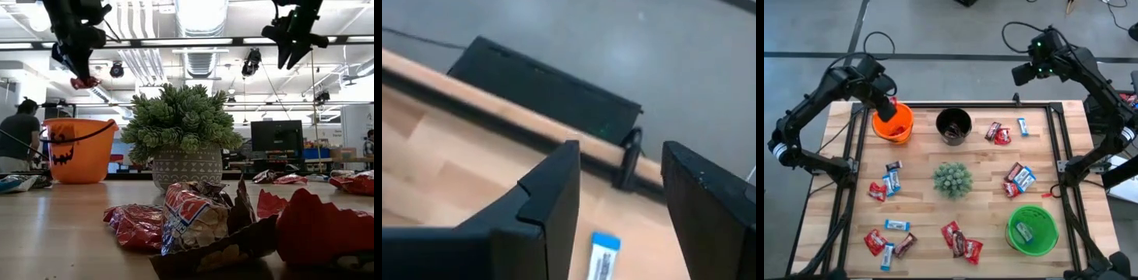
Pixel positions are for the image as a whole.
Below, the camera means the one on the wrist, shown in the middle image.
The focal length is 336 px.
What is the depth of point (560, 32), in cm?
141.8
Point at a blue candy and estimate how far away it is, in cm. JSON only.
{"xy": [601, 263], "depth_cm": 37.0}
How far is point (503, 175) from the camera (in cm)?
40.4
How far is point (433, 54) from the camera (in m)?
1.34
